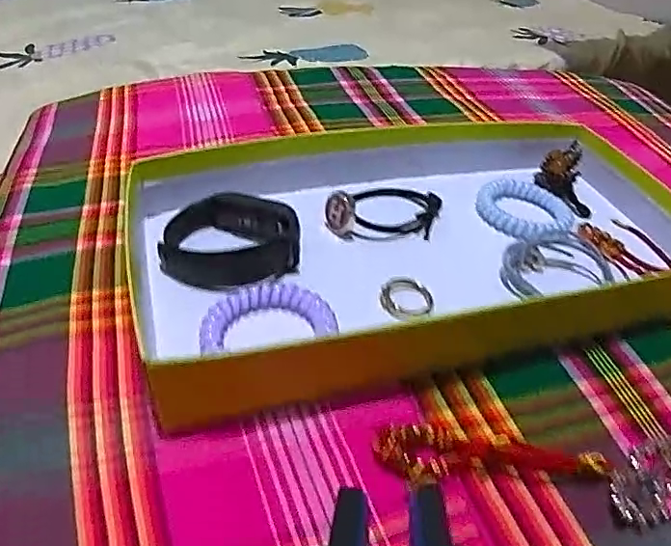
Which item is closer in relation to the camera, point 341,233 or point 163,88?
point 341,233

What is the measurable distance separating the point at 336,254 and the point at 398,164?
8.7cm

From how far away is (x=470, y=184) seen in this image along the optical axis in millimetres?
339

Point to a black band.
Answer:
(226, 244)

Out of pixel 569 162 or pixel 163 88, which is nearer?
pixel 569 162

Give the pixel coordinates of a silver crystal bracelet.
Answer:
[650, 482]

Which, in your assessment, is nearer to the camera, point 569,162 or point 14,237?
point 14,237

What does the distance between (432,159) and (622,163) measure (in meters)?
0.118

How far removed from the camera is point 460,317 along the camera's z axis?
0.675ft

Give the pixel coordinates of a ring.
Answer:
(406,297)

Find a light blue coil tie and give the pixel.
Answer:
[524,205]

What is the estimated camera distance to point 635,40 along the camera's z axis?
1.034 metres

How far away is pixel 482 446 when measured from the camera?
192 millimetres

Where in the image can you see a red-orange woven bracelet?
(471, 456)

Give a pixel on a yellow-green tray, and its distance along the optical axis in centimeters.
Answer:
(442, 365), 22.0 centimeters

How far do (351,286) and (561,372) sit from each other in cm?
9.8

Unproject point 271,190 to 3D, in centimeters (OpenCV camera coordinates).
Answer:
(-3.5, -4.5, 32.1)

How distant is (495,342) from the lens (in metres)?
0.222

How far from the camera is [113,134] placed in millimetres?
390

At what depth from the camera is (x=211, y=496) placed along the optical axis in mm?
179

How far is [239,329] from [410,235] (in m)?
0.103

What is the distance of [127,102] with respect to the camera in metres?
0.434

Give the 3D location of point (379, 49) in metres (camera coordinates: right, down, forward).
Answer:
(0.058, -0.323, 0.811)
